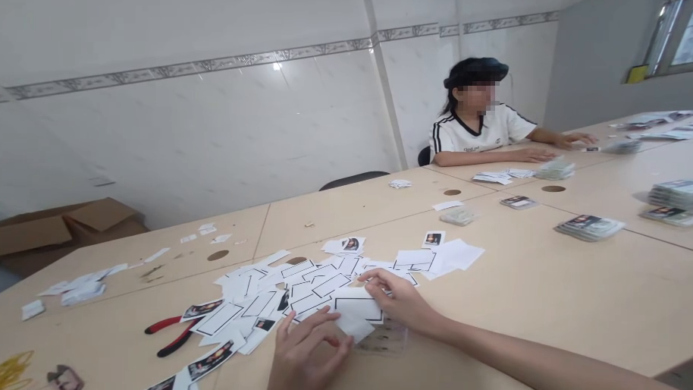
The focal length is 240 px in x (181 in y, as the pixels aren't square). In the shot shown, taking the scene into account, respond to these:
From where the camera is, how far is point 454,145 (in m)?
1.094

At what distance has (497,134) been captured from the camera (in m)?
1.125

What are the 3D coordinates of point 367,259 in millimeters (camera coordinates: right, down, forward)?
(44, 175, 473)

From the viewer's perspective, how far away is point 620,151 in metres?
0.710

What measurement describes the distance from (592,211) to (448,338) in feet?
1.673

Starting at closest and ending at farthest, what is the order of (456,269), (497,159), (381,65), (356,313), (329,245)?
(356,313), (456,269), (329,245), (497,159), (381,65)

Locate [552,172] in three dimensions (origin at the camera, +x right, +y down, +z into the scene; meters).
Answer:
(0.616, -0.092, 0.647)

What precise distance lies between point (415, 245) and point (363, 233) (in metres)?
0.154

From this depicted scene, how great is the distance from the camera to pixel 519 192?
60.6 centimetres

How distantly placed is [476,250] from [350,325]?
291mm

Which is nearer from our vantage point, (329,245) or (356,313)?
(356,313)

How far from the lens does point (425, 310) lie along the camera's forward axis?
245 millimetres

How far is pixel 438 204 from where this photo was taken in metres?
0.661

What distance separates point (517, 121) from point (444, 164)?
50.7cm

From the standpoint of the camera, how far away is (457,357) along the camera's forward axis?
22.5 cm

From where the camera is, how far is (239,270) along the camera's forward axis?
1.857ft

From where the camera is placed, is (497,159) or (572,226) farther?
(497,159)

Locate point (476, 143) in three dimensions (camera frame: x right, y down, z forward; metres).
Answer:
(0.626, -0.329, 1.114)

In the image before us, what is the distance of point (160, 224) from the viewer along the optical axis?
87.86 inches

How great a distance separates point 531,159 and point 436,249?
720mm

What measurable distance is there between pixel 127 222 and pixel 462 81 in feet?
8.691

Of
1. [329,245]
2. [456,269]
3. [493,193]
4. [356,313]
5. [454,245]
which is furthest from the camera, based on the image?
[493,193]

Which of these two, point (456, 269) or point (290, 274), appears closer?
point (456, 269)
